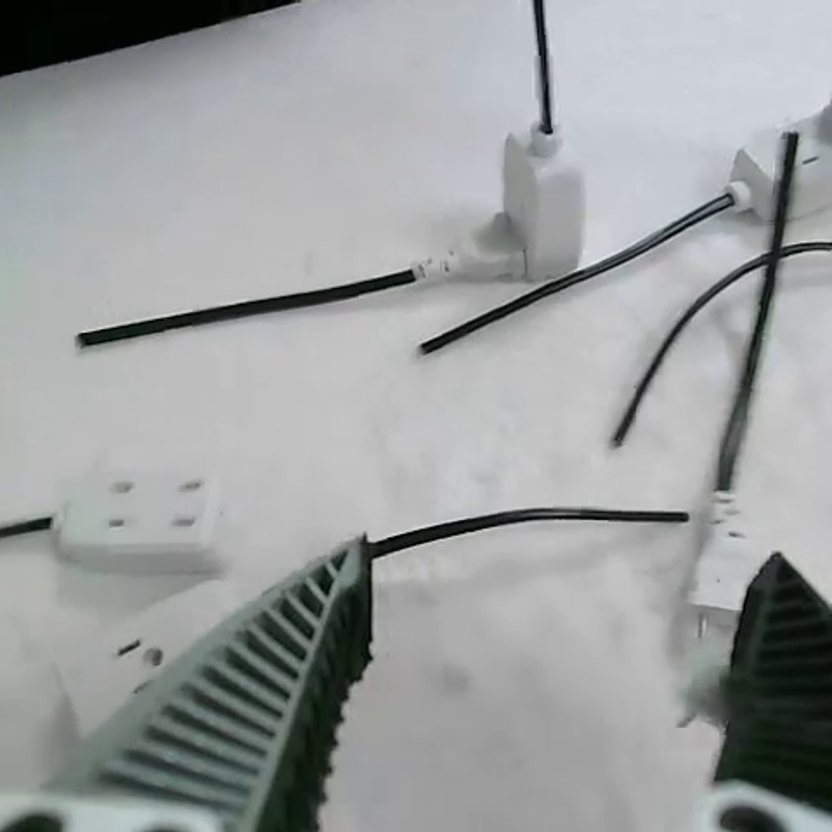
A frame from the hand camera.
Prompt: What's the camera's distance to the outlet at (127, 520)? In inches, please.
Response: Approx. 9.2 inches

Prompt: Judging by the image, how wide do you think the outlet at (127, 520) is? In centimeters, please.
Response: Approx. 3.0 centimeters

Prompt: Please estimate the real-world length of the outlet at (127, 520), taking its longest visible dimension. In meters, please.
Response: Approx. 0.049 meters

